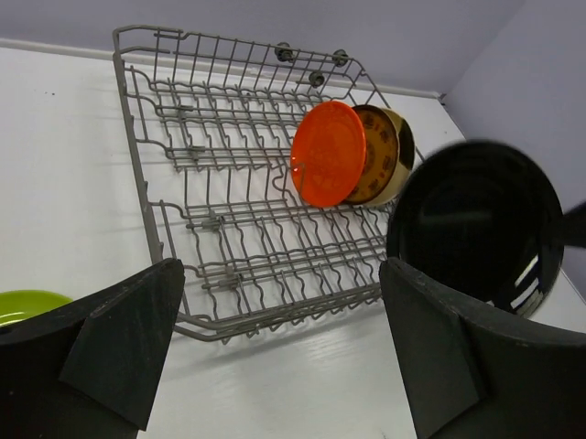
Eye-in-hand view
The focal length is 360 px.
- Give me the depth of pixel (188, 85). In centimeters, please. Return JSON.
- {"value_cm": 58.3}
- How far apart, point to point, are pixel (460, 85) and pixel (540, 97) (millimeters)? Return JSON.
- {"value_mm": 209}
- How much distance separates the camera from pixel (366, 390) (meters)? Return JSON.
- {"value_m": 0.418}
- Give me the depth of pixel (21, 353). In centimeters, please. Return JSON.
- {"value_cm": 6.3}
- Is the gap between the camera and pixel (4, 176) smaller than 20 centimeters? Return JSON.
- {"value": false}
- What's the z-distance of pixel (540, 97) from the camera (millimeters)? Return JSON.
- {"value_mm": 760}
